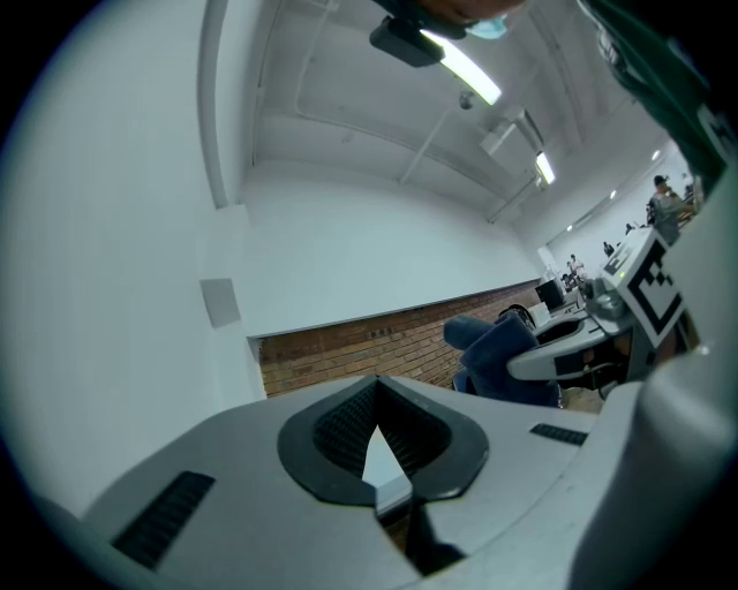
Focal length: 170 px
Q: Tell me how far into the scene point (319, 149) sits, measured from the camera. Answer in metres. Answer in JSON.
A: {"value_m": 1.60}
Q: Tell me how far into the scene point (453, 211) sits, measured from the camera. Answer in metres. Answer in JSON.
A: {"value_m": 2.37}
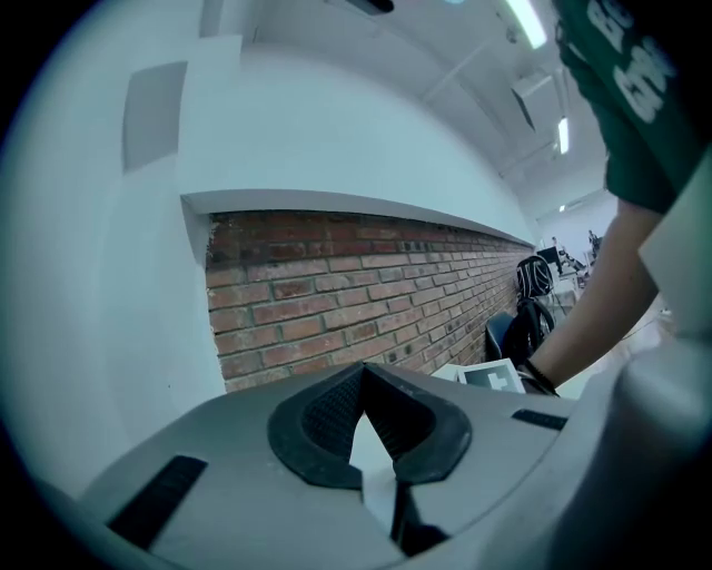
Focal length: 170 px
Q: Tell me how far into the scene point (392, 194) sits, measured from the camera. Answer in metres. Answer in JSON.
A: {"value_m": 0.55}
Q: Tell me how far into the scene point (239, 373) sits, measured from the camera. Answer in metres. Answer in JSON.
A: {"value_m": 0.36}
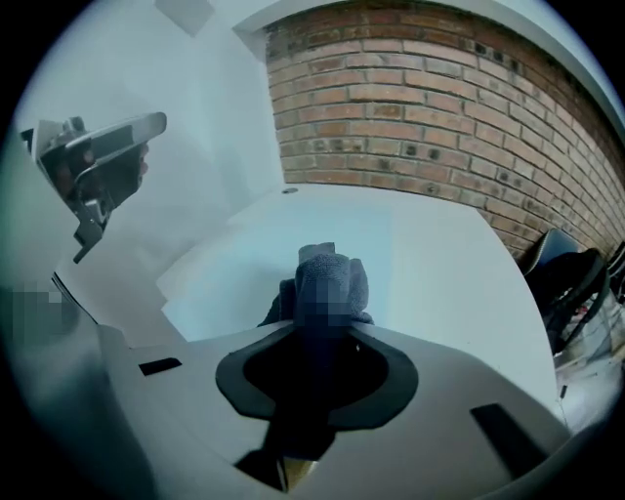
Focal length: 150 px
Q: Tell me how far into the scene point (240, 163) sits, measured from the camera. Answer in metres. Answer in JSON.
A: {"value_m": 0.44}
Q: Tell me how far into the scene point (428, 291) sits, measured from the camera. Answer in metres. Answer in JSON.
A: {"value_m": 0.19}
